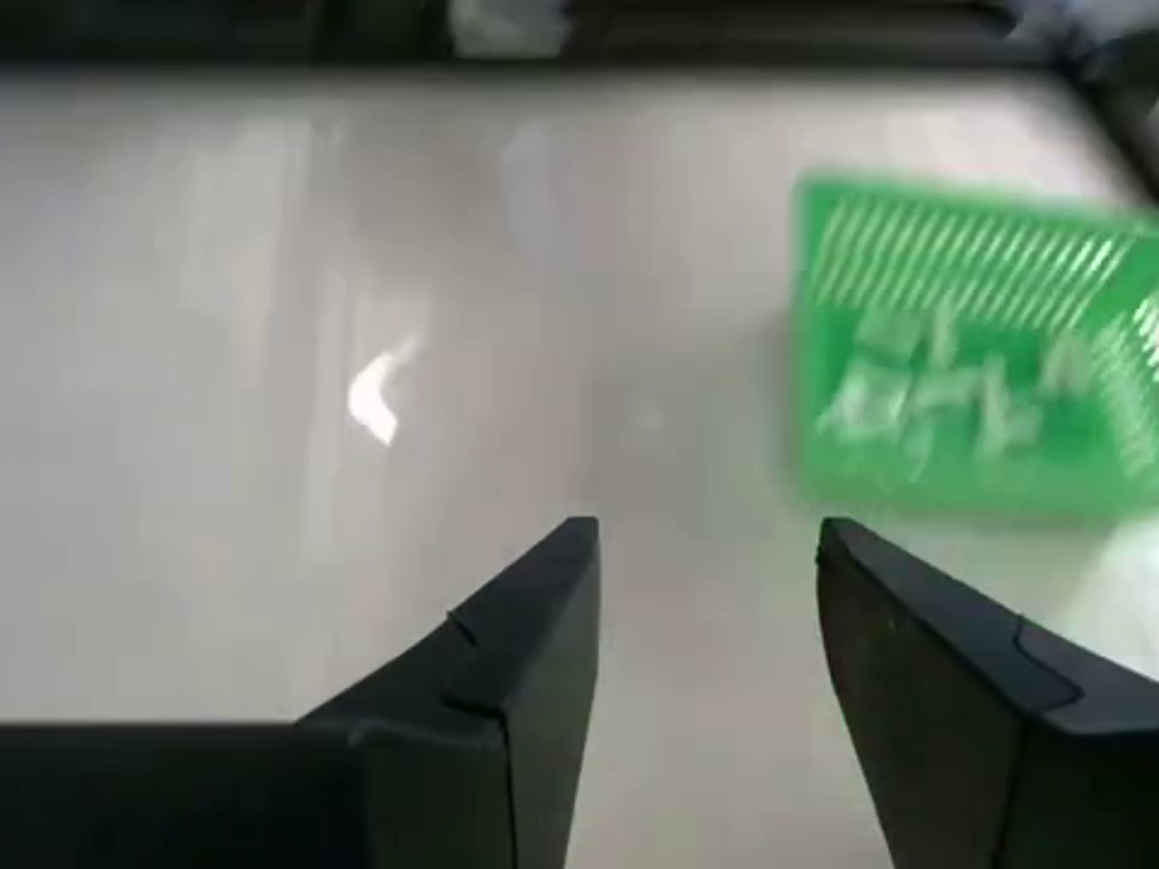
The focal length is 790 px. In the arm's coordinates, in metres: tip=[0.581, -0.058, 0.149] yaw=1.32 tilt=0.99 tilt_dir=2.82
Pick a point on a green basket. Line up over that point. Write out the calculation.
Green basket: at (1029, 370)
Where the gripper would land: (639, 777)
Offset right in the image ≈ 0.154 m
Offset up in the image ≈ 0.152 m
Image right, in the arm's axes = (cos(yaw), sin(yaw)) = (cos(1.32), sin(1.32)) = (0.248, 0.969)
Image up, in the arm's axes = (-sin(yaw), cos(yaw)) = (-0.969, 0.248)
Move = offset right · image right + offset up · image up = 0.154 · (0.248, 0.969) + 0.152 · (-0.969, 0.248) = (-0.109, 0.187) m
Goal = tip + move = (0.581, -0.058) + (-0.109, 0.187) = (0.472, 0.129) m
Distance to move = √((-0.109)² + 0.187²) = 0.216 m
Already lined up (within 0.02 m)? 0.216 ≥ 0.02, so no
